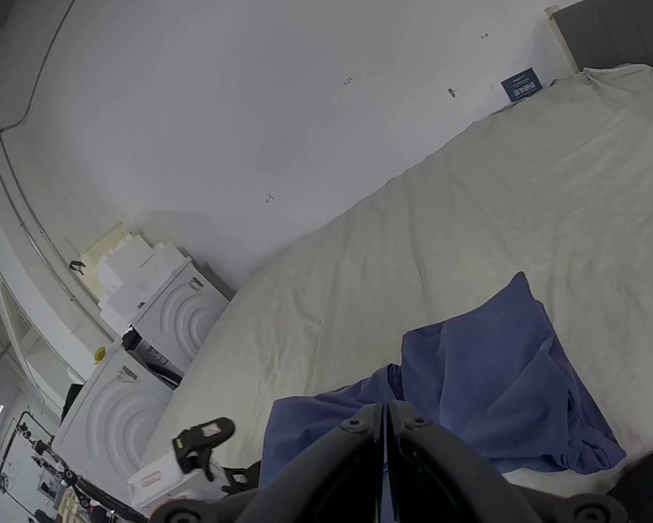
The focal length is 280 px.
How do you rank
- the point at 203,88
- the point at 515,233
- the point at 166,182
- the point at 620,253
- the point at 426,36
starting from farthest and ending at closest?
1. the point at 166,182
2. the point at 203,88
3. the point at 426,36
4. the point at 515,233
5. the point at 620,253

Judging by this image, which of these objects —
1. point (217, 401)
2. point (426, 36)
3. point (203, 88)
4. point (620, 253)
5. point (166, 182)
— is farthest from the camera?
point (166, 182)

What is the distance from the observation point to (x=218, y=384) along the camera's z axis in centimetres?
72.2

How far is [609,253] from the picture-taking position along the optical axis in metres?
0.212

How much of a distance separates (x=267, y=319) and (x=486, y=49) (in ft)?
4.424

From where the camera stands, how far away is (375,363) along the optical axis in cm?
37.6

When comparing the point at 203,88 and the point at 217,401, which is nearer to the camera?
the point at 217,401

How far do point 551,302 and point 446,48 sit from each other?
3.860 feet

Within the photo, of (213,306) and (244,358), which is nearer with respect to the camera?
(244,358)

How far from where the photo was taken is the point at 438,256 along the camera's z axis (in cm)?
45.8

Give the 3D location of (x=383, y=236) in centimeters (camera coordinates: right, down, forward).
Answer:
(14.0, -6.3, 68.7)

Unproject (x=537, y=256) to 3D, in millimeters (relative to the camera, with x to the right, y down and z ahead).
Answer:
(272, -11, 297)

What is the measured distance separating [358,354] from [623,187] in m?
0.489

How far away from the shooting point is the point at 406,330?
38.1 centimetres

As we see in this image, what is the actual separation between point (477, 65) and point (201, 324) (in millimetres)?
1789

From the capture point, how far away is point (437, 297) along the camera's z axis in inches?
15.16

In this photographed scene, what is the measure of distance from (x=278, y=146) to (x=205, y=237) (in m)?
0.713

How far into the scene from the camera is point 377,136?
116.4 centimetres

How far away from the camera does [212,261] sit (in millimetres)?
1707

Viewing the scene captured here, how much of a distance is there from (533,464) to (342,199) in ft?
4.222

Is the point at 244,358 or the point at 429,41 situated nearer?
the point at 244,358

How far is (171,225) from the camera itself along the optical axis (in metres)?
1.633

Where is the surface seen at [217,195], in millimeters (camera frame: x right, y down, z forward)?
(-601, -358, 1467)
